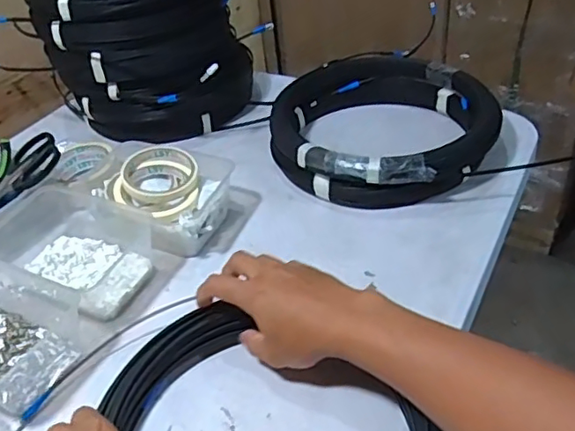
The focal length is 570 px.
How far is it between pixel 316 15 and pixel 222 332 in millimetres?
1200

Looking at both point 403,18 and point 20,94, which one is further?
point 403,18

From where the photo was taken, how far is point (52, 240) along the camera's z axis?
0.693 metres

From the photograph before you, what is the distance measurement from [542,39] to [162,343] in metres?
1.137

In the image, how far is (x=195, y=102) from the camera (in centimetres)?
82.5

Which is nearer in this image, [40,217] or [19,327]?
[19,327]

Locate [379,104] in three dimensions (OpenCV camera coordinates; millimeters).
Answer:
(142, -171, 887)

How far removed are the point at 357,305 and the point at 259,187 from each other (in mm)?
337

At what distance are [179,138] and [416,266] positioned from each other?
0.421 m

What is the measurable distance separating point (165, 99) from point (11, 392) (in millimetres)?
419

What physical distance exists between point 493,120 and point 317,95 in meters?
0.255

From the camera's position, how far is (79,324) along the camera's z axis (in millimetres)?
586

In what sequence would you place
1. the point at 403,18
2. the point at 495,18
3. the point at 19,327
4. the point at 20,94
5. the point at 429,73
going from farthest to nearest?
the point at 403,18, the point at 495,18, the point at 20,94, the point at 429,73, the point at 19,327

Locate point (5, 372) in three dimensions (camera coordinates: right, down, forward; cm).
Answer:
(-27.0, 15.0, 54.3)

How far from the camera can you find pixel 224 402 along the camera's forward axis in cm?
51.3

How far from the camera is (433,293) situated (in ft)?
1.908

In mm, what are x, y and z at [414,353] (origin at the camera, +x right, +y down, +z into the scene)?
(88, 96, 401)

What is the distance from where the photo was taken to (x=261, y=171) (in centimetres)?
78.3

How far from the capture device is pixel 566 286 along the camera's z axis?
1564mm

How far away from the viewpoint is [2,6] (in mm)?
974

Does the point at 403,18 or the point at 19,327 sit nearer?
the point at 19,327

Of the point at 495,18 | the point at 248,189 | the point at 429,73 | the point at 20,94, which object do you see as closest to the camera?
the point at 248,189

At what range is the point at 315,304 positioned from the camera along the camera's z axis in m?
0.460
